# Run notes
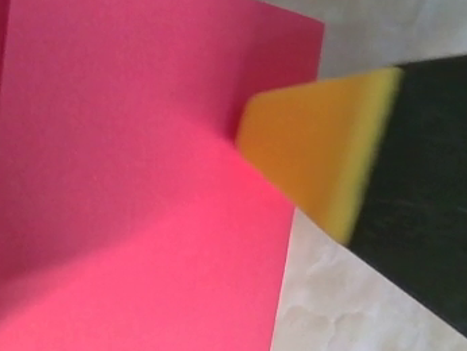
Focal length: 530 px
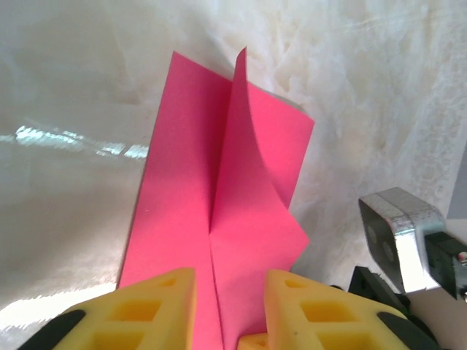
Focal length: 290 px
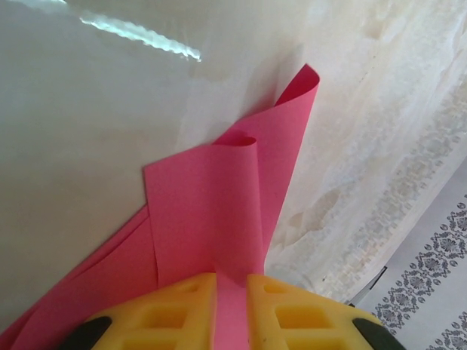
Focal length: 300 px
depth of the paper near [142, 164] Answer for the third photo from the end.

~12.5 cm

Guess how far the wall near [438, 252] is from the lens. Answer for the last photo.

~68.5 cm

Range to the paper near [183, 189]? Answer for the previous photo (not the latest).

~12.4 cm

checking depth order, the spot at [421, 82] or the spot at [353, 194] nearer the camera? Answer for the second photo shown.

The spot at [353, 194]

